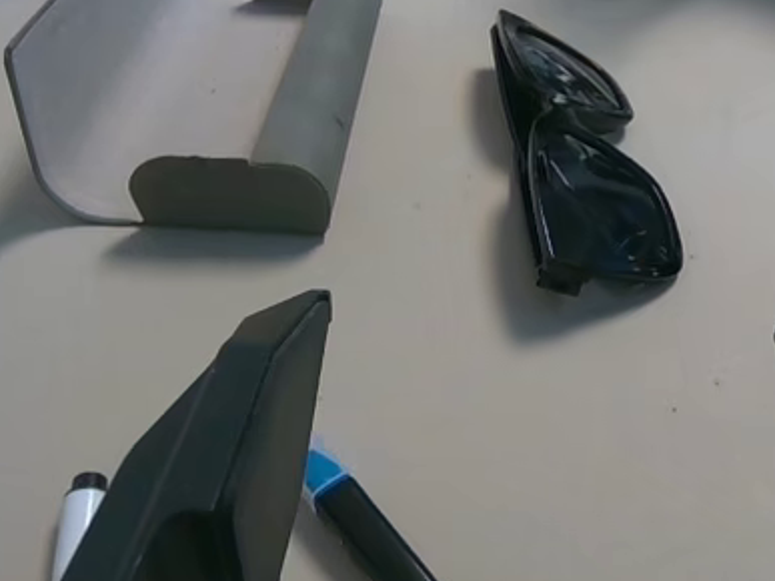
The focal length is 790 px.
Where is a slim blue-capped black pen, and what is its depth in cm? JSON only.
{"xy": [379, 541], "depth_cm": 17.5}
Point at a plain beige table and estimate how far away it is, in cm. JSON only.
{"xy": [703, 69], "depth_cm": 34.9}
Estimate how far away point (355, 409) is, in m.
0.209
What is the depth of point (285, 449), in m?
0.104
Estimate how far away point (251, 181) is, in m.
0.241
